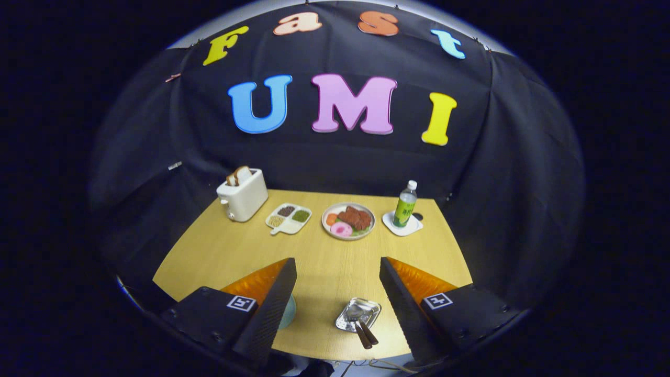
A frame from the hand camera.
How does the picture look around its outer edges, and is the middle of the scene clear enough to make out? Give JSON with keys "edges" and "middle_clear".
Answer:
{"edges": "black, with a curved fisheye-style border", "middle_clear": true}
Estimate depth: the spot at pixel (481,164). Answer in m. No need to be exact.
Answer:
0.64 m
Estimate the true distance between the spot at pixel (193,178) and the table at (314,251). Answer in m. No need to be exact.
Answer:
0.99 m
1 m: is the table at (314,251) farther than that from the camera? (Y/N)
Answer:
N
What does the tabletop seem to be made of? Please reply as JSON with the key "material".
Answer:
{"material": "wood or wood-effect board"}
Give the 3D distance separating the spot at pixel (256,133) and the spot at pixel (314,304). Answer in m. No need to be exact.
Answer:
0.83 m
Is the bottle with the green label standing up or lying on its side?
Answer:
Standing upright
